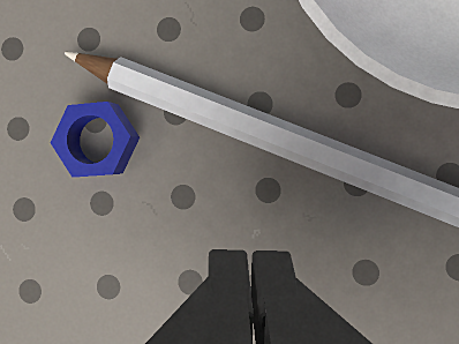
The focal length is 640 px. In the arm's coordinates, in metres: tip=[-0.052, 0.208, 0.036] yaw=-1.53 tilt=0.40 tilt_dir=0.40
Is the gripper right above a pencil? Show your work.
Pencil: at (329, 157)
Going straight down, the gripper lands at: (257, 254)
Offset right in the image: about 0.018 m
Offset up in the image: about 0.026 m
Image right, in the arm's axes = (cos(yaw), sin(yaw)) = (cos(-1.53), sin(-1.53)) = (0.041, -0.999)
Image up, in the arm's axes = (-sin(yaw), cos(yaw)) = (0.999, 0.041)
Move = offset right * image right + offset up * image up = 0.018 * (0.041, -0.999) + 0.026 * (0.999, 0.041) = (0.027, -0.017) m
New position = tip + move = (-0.052, 0.208) + (0.027, -0.017) = (-0.025, 0.191) m
Distance to move = sqrt(0.027^2 + (-0.017)^2) = 0.032 m
Lined up (within 0.02 m)? 0.032 >= 0.02, so no
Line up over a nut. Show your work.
Nut: at (74, 129)
Going straight down, the gripper lands at: (257, 254)
Offset right in the image: about -0.050 m
Offset up in the image: about 0.032 m
Image right, in the arm's axes = (cos(yaw), sin(yaw)) = (cos(-1.53), sin(-1.53)) = (0.041, -0.999)
Image up, in the arm's axes = (-sin(yaw), cos(yaw)) = (0.999, 0.041)
Move = offset right * image right + offset up * image up = -0.050 * (0.041, -0.999) + 0.032 * (0.999, 0.041) = (0.030, 0.051) m
New position = tip + move = (-0.052, 0.208) + (0.030, 0.051) = (-0.022, 0.259) m
Distance to move = sqrt(0.030^2 + 0.051^2) = 0.059 m
Lined up before the move (within 0.02 m)? 0.059 >= 0.02, so no
